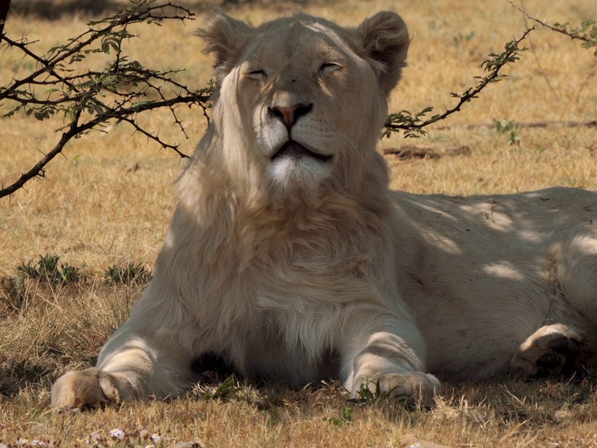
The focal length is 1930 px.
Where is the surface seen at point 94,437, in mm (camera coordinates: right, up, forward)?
(-670, -703, 6368)

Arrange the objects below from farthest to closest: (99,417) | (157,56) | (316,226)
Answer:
1. (157,56)
2. (316,226)
3. (99,417)

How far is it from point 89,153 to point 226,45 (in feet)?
51.2

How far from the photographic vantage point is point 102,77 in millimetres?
10521

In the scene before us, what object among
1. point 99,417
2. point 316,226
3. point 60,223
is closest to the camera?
point 99,417

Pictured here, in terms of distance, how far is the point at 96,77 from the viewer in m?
10.9

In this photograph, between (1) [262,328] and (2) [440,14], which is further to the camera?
(2) [440,14]

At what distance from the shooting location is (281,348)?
8.67 meters

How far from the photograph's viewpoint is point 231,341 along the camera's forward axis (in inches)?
335

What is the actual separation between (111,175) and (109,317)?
33.2ft

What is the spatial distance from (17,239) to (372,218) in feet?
26.0

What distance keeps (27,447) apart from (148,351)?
182cm

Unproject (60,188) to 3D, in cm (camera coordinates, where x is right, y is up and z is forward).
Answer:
(-235, 35, 1909)

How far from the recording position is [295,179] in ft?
25.6

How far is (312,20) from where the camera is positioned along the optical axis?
8.88 m

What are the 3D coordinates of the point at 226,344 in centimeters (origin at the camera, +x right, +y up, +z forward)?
(-32, -53, 854)

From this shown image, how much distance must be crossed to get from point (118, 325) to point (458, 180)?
8.11 m

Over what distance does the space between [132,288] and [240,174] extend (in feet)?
12.7

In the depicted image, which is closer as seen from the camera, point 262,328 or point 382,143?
point 262,328

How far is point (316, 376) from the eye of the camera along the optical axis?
8648 mm

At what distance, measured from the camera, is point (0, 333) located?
32.0 ft

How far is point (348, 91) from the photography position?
27.2ft

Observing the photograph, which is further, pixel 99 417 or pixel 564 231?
pixel 564 231
